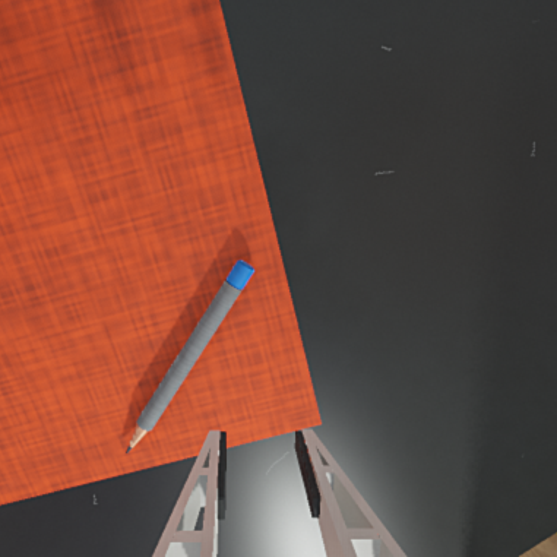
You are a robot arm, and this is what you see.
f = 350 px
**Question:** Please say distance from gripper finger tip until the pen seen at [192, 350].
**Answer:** 7.0 centimeters

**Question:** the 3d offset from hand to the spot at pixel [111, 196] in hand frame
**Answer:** Left 7.3 centimeters, up 8.9 centimeters, forward 7.2 centimeters

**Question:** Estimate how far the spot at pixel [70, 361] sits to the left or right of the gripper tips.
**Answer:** Left 10.4 centimeters

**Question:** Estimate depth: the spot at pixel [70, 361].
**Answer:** 20.3 centimeters

